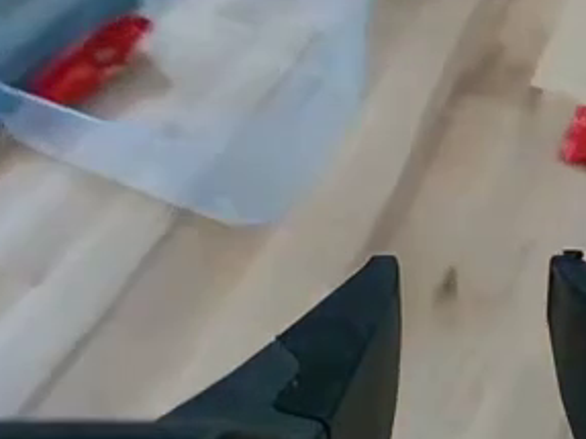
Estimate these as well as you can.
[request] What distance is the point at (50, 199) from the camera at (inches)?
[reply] About 14.8 in.
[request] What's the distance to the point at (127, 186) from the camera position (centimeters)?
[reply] About 37.5 cm.
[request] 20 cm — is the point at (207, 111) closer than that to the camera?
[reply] No.
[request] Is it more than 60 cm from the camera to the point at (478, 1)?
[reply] No.
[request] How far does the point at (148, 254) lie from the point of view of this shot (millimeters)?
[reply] About 347 mm.
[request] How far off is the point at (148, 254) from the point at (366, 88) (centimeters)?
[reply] About 16.0 cm.
